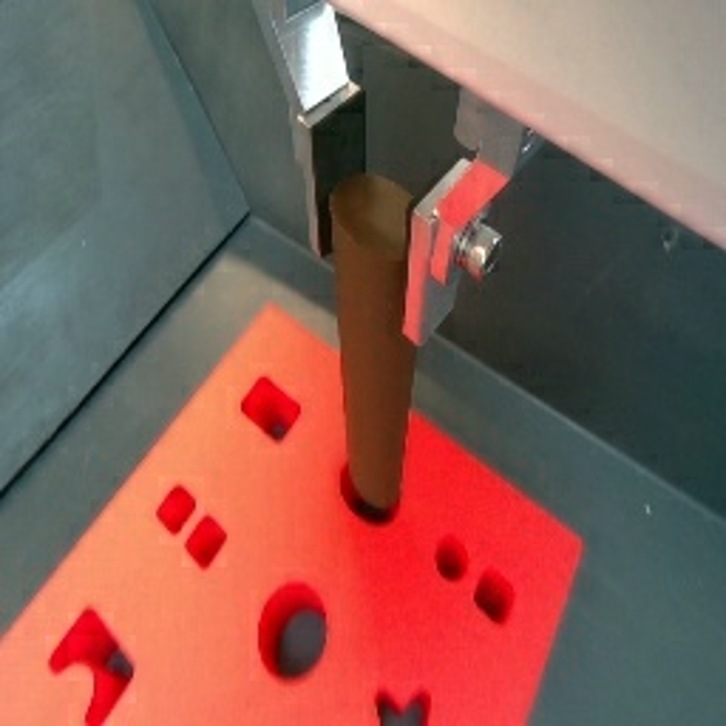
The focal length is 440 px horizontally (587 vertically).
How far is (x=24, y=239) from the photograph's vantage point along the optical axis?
329 mm

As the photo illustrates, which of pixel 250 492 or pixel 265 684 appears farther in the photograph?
pixel 250 492

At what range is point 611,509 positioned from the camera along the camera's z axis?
0.293 m

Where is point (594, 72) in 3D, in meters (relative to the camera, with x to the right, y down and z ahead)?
(0.033, -0.030, 0.061)

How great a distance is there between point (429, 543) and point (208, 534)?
126 mm

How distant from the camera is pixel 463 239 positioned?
0.366 feet

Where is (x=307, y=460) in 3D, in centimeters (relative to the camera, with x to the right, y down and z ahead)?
(-2.8, 4.4, 26.3)

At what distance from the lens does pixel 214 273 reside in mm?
399

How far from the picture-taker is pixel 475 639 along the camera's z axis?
21.7 cm

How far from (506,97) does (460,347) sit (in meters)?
0.289

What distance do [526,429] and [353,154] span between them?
233 millimetres

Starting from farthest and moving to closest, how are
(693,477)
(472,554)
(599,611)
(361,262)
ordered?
1. (693,477)
2. (599,611)
3. (472,554)
4. (361,262)

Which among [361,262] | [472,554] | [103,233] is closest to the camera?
[361,262]

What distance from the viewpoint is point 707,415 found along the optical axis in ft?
0.881

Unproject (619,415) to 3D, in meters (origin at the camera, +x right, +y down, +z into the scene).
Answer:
(0.181, 0.027, 0.300)

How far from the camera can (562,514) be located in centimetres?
29.2

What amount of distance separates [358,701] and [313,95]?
0.644 ft

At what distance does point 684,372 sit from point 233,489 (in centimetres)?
27.6

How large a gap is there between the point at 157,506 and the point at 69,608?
56 millimetres

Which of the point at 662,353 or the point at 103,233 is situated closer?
the point at 662,353

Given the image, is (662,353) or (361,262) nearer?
(361,262)

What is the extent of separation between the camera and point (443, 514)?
0.246m

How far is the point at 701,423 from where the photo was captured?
0.894 feet
